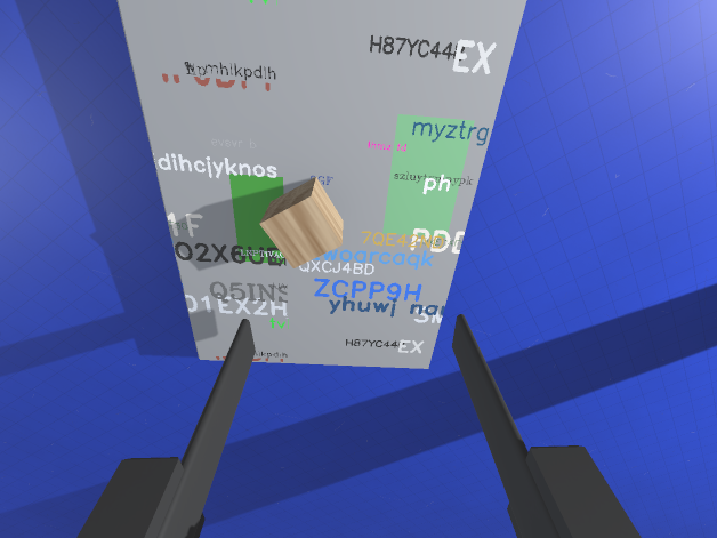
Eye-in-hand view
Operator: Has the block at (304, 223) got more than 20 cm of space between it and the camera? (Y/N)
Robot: N
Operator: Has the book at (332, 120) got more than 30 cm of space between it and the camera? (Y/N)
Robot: N
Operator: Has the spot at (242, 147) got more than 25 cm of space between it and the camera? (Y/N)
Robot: N
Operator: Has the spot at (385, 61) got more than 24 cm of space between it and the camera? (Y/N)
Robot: N
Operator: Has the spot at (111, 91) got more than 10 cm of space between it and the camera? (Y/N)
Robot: Y
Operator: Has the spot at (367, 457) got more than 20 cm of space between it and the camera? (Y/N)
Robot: Y
